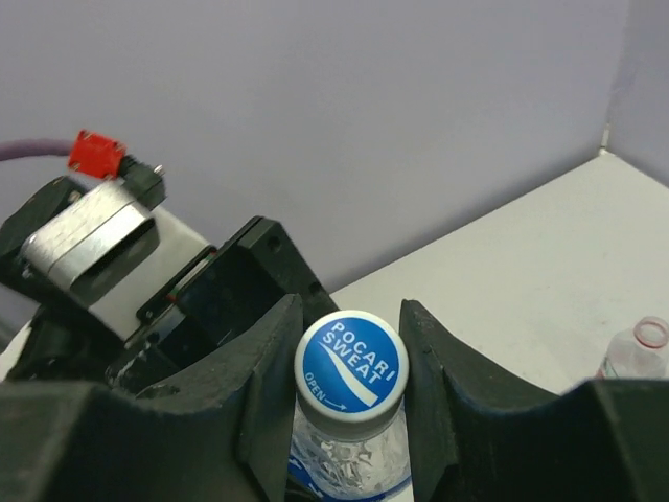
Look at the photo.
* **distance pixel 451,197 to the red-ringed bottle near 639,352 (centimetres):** 40
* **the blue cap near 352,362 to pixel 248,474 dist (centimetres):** 5
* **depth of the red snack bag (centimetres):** Not in this picture
